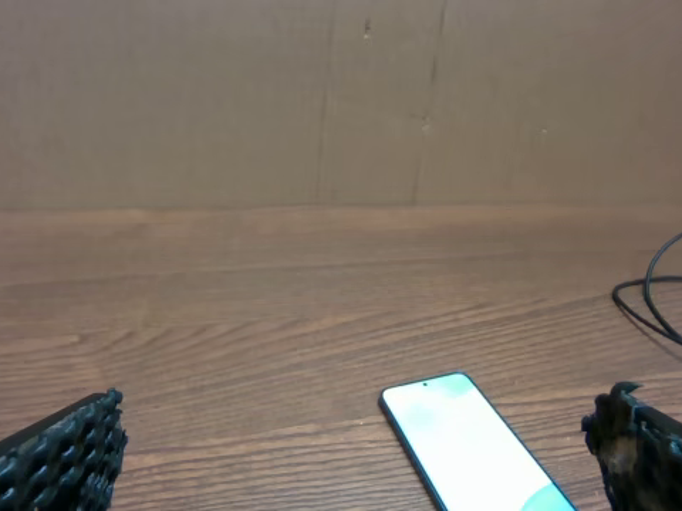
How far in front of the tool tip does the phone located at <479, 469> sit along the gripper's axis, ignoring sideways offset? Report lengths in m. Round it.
0.13 m
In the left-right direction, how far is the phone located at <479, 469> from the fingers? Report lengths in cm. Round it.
Right: 9 cm
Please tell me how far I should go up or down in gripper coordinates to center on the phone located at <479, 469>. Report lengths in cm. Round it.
Down: 18 cm
